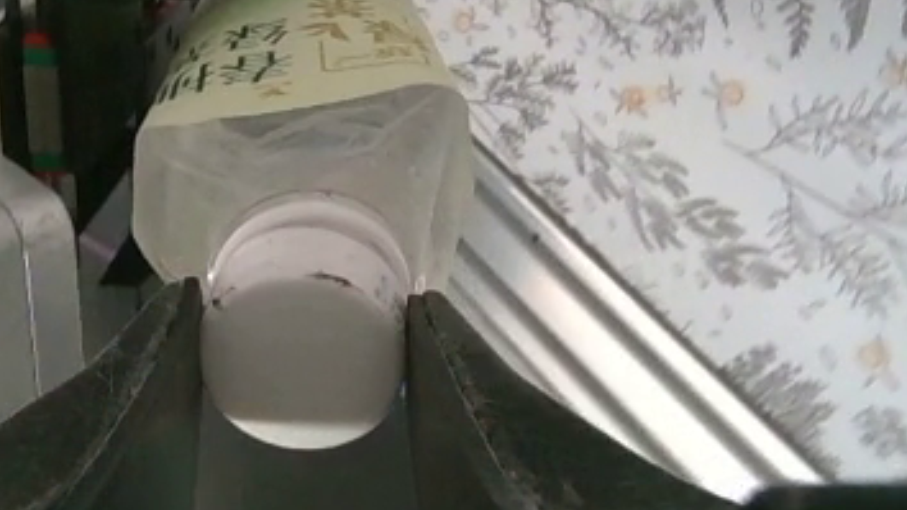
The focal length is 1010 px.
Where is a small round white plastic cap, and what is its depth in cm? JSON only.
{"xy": [308, 278], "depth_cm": 13.2}
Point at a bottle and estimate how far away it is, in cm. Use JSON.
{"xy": [303, 144], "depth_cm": 16.5}
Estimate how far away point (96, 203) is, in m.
0.22
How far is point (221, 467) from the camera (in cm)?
64.2
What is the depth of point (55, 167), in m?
0.21
